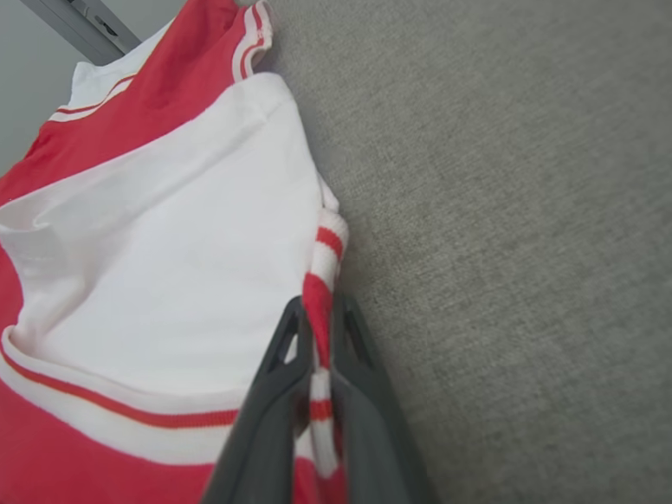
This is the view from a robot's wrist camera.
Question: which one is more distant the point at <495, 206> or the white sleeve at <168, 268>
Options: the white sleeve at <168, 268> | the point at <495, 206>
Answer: the white sleeve at <168, 268>

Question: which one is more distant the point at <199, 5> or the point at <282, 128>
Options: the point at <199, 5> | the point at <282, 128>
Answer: the point at <199, 5>

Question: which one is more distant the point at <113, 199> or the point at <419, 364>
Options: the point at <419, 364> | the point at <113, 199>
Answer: the point at <113, 199>

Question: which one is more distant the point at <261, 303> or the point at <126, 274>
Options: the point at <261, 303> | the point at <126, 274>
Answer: the point at <126, 274>

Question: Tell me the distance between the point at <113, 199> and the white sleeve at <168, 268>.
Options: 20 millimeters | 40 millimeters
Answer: 40 millimeters

